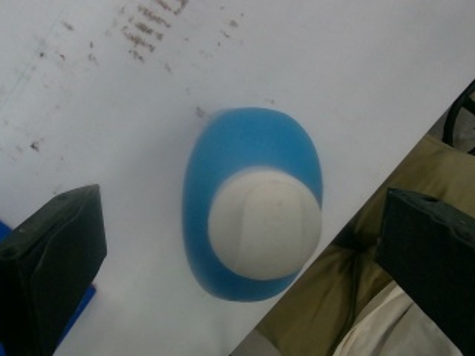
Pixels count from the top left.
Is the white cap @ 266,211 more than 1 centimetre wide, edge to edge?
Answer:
yep
